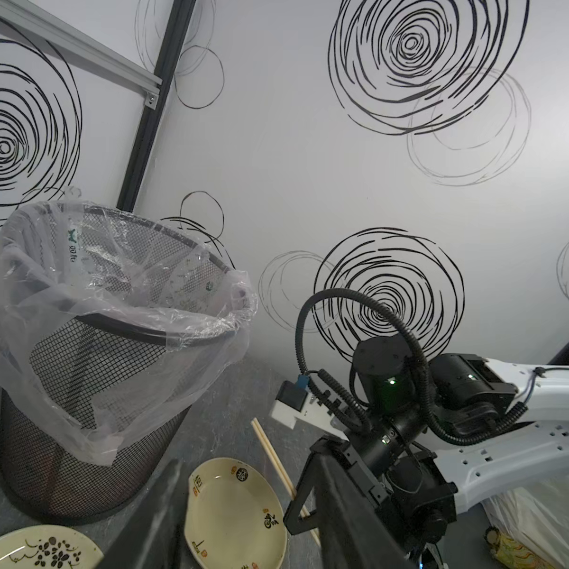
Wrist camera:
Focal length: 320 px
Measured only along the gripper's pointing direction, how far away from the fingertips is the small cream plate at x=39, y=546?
11.1 centimeters in the pointing direction.
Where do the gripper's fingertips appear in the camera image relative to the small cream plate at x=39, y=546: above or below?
The gripper's fingertips appear above the small cream plate at x=39, y=546 in the camera image.
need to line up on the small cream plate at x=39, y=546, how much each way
Slide 20.9 centimeters to the left and 27.0 centimeters down.
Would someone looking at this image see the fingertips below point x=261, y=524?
No.
